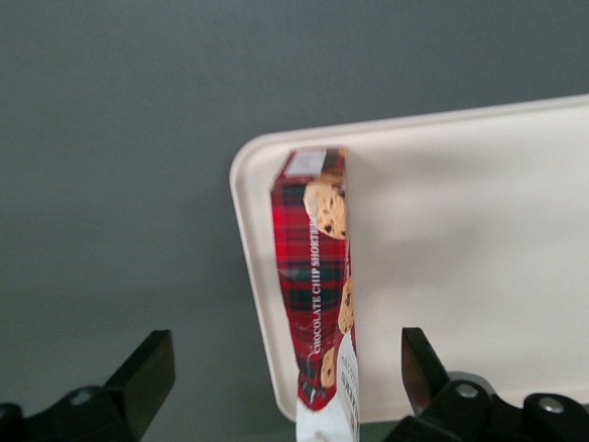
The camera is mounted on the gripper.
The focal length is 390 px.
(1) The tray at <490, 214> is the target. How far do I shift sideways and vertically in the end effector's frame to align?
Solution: right 13.8cm; up 2.7cm
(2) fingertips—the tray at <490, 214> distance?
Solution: approx. 18.3cm
